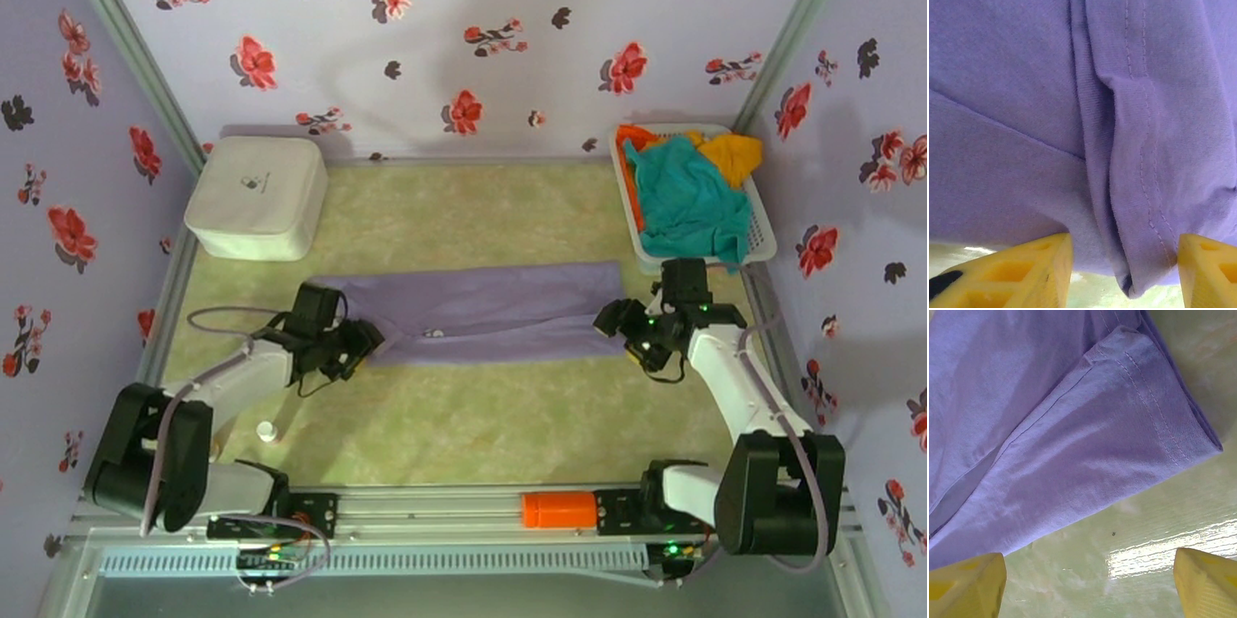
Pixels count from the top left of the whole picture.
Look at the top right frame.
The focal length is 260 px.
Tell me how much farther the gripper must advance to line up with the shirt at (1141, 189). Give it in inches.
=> 0.4 in
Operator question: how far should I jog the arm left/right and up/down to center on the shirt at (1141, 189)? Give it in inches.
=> right 0.3 in, up 0.4 in
